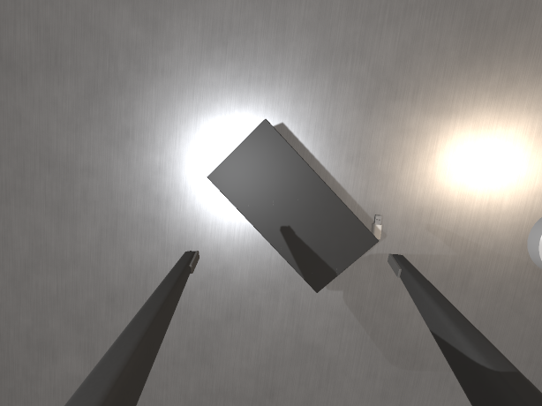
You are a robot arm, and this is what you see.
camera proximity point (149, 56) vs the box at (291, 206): box at (291, 206)
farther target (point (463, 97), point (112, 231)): point (112, 231)
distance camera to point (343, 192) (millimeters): 373
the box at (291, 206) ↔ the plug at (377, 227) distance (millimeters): 133
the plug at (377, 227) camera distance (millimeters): 364
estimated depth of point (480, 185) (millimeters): 361
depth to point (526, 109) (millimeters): 346
